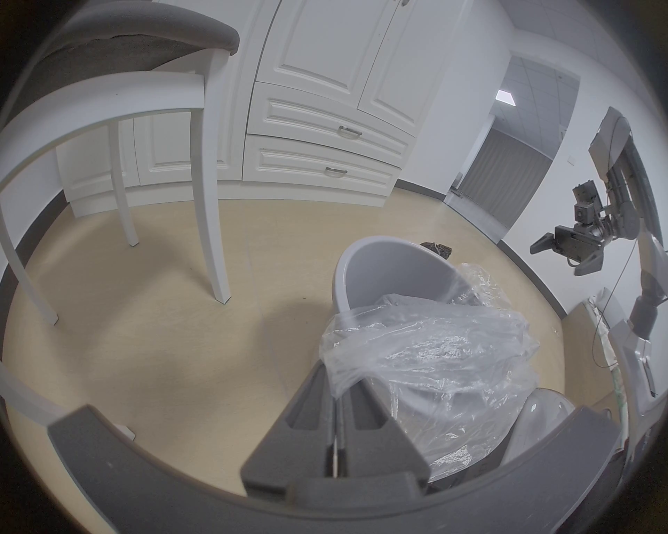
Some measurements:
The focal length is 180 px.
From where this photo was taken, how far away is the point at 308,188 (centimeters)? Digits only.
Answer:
78.1
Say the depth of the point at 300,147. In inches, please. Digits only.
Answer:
24.2
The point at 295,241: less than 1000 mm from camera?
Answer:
yep
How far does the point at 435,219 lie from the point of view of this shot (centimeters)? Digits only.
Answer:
128.8
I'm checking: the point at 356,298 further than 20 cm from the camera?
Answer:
yep
